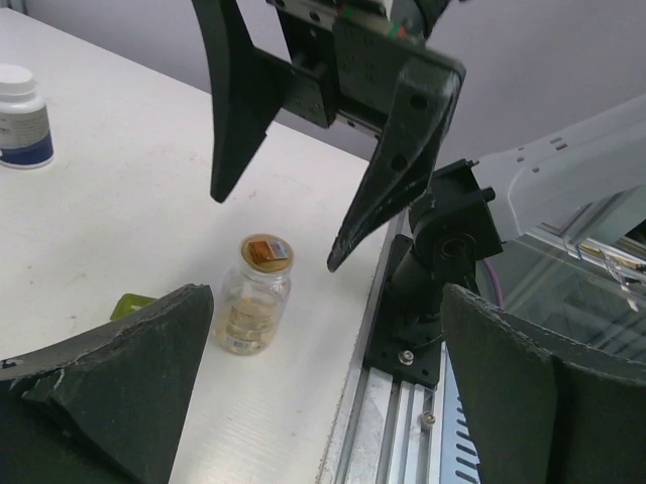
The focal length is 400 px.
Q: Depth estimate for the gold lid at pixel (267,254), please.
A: About 27.2 centimeters.
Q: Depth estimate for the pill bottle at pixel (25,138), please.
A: About 37.2 centimeters.
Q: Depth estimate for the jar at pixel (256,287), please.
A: About 27.1 centimeters.
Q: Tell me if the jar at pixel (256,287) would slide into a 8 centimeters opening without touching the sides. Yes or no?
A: Yes.
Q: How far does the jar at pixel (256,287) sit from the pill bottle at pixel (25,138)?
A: About 29.0 centimeters.
